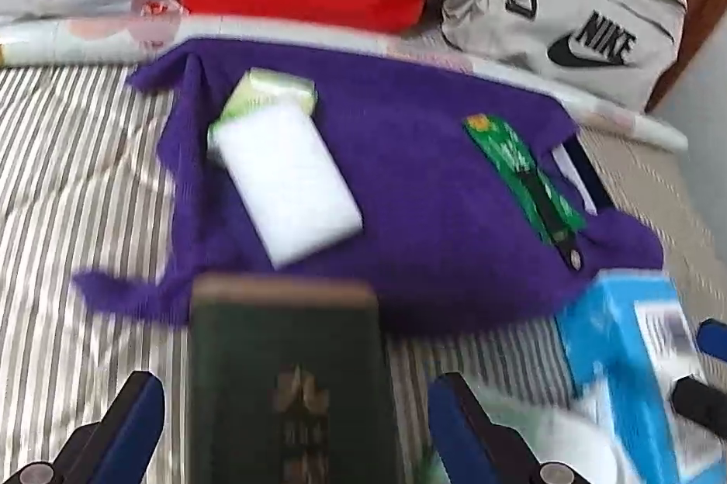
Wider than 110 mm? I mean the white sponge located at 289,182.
no
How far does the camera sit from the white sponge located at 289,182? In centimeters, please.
I'd say 23.6 cm.
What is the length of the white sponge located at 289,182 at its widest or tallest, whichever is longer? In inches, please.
Best guess, 3.2 in.
